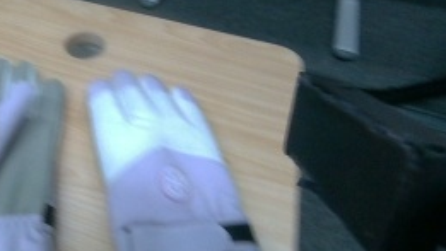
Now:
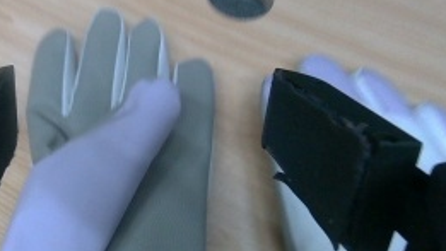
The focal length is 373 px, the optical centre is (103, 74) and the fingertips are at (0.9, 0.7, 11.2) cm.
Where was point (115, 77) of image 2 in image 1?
[1, 89]
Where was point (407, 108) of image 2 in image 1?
[164, 89]
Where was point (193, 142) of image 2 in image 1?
[47, 118]
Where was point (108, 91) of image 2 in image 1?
out of view
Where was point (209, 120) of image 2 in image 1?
[59, 109]
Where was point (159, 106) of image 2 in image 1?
[23, 94]
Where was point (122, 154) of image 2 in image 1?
[1, 121]
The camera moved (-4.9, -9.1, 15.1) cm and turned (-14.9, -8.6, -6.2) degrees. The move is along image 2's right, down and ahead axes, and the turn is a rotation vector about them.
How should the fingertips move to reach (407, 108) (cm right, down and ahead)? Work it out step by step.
In image 1: (164, 89)
Lens distortion: small
Without the rotation = (164, 89) rotated by (14.9, 8.6, 6.2) degrees = (229, 0)
Disparity in x = 229 - 407 = -178 px
Pixels from centre = 229 - 103 = 126 px
Depth = (focal length × move right - pixels from centre × move ahead) / disparity = (373 × (-4.9) - 126 × 15.1) / (-178) = (-1827.7 - 1902.6) / (-178) = -3730.3 / (-178) = 21.0 cm
Right of the camera ≈ 17.3 cm
Down from the camera ≈ 1.9 cm
From the fingertips = (right, down, depth) - fingertips = (17.3, 1.9, 21.0) - (0.9, 0.7, 11.2) = (16.4, 1.2, 9.8) cm
Between the fingers? no
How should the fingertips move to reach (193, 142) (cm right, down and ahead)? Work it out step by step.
In image 1: (47, 118)
Lens distortion: small
Without the rotation = (47, 118) rotated by (14.9, 8.6, 6.2) degrees = (104, 17)
Disparity in y = 17 - 142 = -125 px
Pixels from centre = 17 - 74 = -57 px
Depth = (focal length × move down - pixels from centre × move ahead) / disparity = (373 × (-9.1) - (-57) × 15.1) / (-125) = (-3394.3 - (-860.7)) / (-125) = -2533.6 / (-125) = 20.3 cm
Right of the camera = (x - centre x) × depth / focal length = (193 - 103) × 20.3 / 373 = 4.9 cm
Down from the camera = (y - centre y) × depth / focal length = (142 - 74) × 20.3 / 373 = 3.7 cm
From the fingertips = (right, down, depth) - fingertips = (4.9, 3.7, 20.3) - (0.9, 0.7, 11.2) = (4.0, 3.0, 9.1) cm
Between the fingers? no
